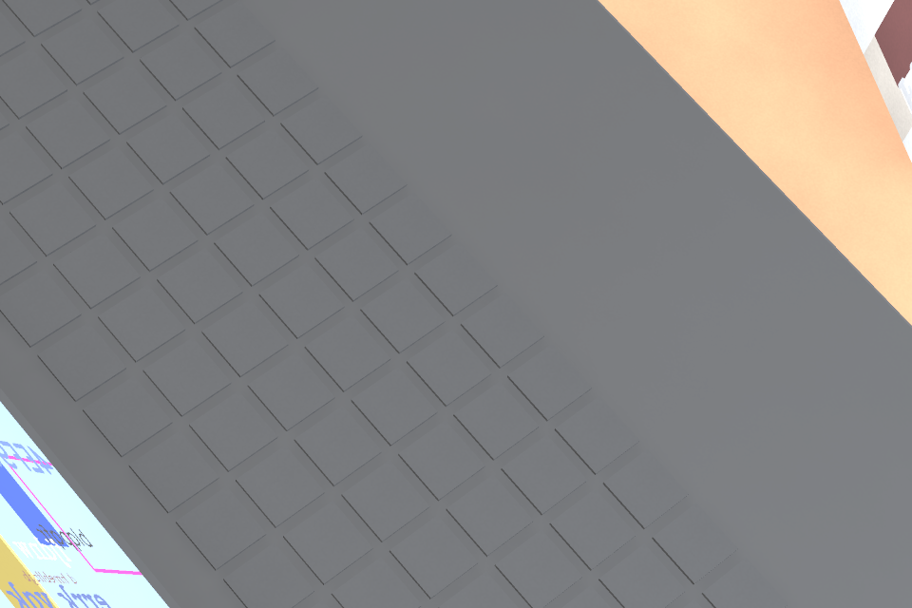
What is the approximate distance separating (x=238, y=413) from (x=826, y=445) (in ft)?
0.51

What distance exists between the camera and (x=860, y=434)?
650mm

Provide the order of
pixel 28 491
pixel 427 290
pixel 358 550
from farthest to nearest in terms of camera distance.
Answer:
pixel 427 290
pixel 358 550
pixel 28 491

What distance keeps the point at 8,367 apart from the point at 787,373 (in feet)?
0.68

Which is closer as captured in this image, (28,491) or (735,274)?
(28,491)

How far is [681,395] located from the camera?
0.65m

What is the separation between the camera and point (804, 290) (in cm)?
66.8

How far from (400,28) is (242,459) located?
0.14m

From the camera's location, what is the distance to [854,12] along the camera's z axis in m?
0.72

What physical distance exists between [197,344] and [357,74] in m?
0.10

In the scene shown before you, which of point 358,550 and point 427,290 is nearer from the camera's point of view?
point 358,550

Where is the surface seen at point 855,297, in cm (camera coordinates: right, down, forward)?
(11.0, -0.2, 67.0)

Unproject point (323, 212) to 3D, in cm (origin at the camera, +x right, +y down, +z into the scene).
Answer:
(-3.6, -2.5, 65.2)

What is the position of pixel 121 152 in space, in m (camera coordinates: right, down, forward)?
(-0.089, -0.040, 0.650)

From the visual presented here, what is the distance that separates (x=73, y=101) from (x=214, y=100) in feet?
0.12

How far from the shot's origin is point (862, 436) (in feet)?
2.13

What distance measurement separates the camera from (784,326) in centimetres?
66.2

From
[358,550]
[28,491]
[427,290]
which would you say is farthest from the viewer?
[427,290]

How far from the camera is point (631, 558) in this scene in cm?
61.9

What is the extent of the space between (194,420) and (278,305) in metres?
0.04

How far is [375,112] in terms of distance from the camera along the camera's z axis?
0.67 meters

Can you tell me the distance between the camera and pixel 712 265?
667 mm

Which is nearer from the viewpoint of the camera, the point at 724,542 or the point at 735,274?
the point at 724,542
